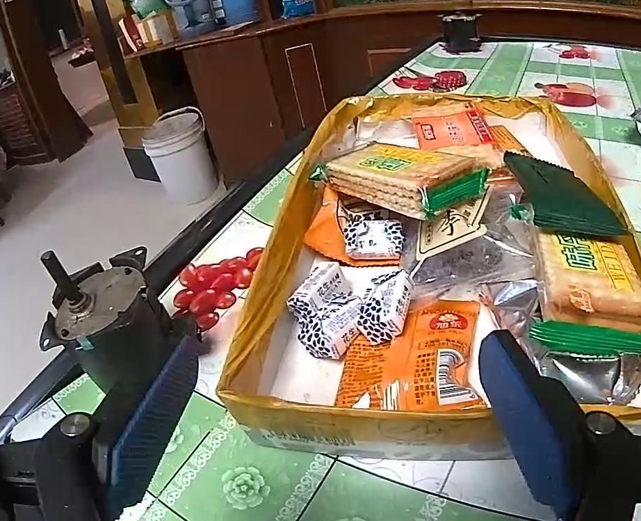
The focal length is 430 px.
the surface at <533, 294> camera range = 18cm
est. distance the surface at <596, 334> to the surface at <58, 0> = 491cm
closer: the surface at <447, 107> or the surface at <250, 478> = the surface at <250, 478>
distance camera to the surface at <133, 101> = 199cm
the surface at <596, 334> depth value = 13cm
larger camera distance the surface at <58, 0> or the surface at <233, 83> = the surface at <58, 0>
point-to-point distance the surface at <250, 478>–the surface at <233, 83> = 159cm
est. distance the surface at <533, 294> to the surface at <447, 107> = 20cm
